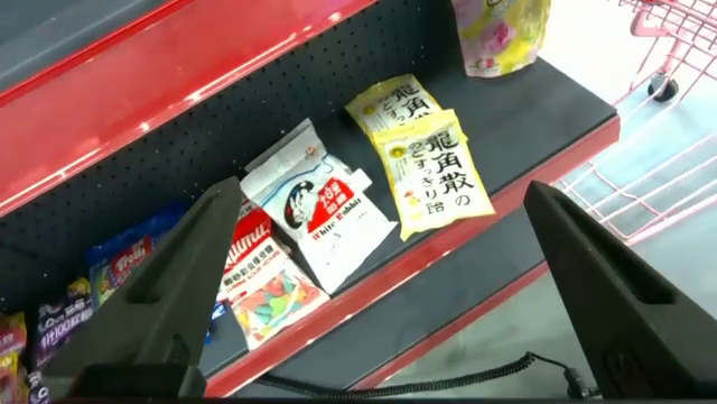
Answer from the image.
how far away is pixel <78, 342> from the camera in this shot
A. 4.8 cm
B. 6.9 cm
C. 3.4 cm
B
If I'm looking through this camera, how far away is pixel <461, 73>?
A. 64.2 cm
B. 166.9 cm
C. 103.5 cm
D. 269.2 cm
A
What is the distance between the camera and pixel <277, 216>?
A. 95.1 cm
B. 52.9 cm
B
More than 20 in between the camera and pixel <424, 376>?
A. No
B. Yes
B
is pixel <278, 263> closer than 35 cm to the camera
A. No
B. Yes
A
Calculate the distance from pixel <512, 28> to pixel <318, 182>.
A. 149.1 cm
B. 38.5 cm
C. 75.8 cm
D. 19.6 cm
B
